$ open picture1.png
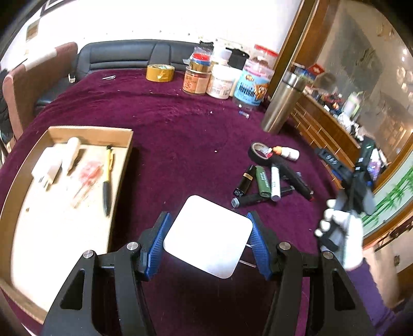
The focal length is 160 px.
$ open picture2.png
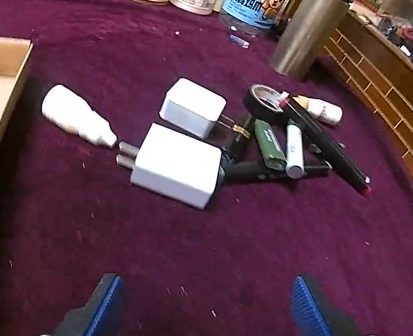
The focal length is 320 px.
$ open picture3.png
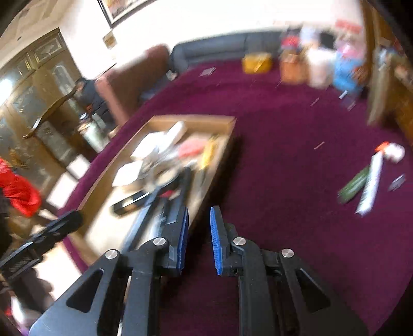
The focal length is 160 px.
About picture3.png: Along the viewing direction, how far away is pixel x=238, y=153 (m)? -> 0.248 meters from the camera.
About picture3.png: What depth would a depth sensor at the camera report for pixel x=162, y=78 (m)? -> 1.412 meters from the camera.
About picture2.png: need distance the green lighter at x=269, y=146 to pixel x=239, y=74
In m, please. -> Straight line: 0.166 meters.
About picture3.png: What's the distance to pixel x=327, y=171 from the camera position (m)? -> Approximately 0.177 meters.
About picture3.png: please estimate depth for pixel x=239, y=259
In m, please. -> 0.068 meters or so.
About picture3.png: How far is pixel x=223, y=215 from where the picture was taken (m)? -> Its depth is about 0.192 meters.
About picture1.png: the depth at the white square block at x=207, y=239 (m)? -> I'd say 0.095 meters.
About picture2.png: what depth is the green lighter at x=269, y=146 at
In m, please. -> Around 0.273 meters.
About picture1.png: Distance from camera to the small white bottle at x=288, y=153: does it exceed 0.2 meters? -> yes
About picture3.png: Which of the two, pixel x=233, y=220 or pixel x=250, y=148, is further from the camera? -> Pixel x=250, y=148 lies farther out.
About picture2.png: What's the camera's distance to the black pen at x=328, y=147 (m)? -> It's 0.322 meters away.
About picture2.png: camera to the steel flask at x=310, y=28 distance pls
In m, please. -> Its depth is about 0.410 meters.
